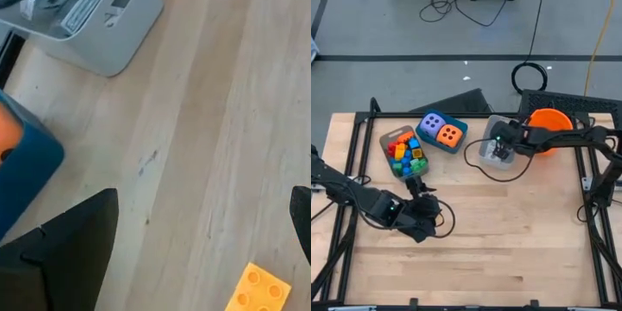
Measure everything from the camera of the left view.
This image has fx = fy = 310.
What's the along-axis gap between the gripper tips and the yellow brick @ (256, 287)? Close to 2.6 in.
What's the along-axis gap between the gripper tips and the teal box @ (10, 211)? Close to 7.5 in.
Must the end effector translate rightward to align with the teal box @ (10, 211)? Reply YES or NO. NO.
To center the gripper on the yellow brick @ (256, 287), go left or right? Right, that's it.
